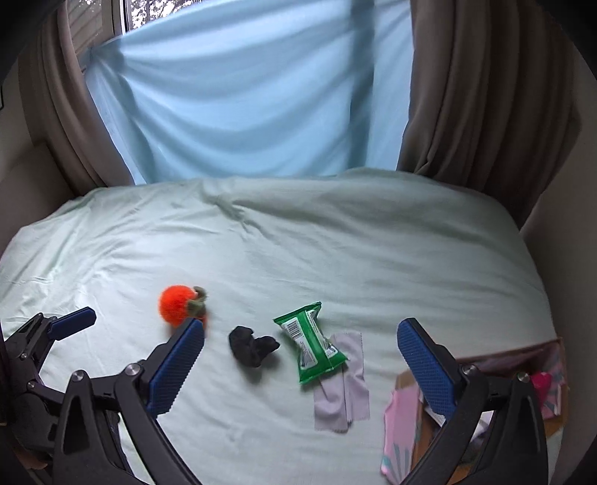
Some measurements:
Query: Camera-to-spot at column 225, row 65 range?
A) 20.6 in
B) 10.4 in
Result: A
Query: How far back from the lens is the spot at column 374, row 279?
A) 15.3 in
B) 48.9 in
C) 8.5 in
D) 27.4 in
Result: A
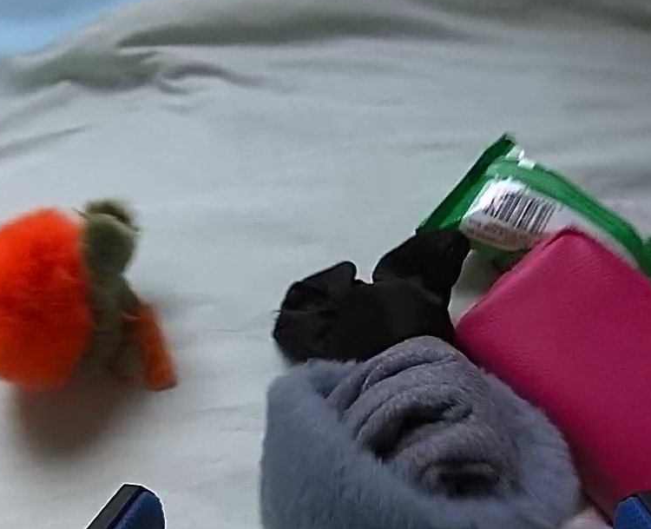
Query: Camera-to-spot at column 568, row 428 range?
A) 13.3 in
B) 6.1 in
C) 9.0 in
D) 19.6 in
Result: B
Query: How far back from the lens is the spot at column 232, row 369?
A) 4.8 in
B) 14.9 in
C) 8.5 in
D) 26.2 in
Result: C
